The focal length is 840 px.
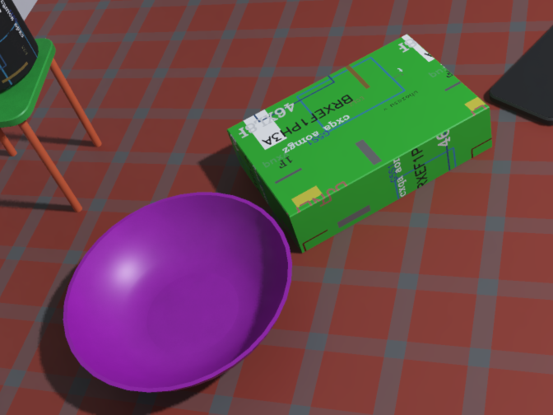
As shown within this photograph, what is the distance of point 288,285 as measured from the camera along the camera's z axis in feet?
1.951

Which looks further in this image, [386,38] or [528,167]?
[386,38]

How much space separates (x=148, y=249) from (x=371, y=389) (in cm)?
22.0

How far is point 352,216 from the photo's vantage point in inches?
26.16

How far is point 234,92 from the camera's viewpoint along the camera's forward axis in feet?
2.661

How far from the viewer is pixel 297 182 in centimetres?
65.2

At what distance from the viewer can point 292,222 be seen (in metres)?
0.637

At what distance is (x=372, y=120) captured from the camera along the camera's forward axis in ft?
2.215

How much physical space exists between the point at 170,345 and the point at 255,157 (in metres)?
0.164

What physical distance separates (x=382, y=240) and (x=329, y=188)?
0.060m

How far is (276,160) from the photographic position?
0.672 m

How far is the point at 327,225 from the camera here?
65.7cm

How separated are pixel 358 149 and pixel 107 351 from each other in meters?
0.246

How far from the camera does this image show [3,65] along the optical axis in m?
0.668

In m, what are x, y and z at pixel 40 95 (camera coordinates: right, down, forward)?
(-0.248, -0.118, 0.883)

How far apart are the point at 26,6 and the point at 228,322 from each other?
21.34 inches

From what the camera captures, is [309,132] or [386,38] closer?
[309,132]

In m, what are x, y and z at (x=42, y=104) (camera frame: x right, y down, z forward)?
(-0.243, -0.107, 0.873)

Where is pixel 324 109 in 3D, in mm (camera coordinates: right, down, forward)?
(40, -81, 697)

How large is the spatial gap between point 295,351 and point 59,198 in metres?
0.291
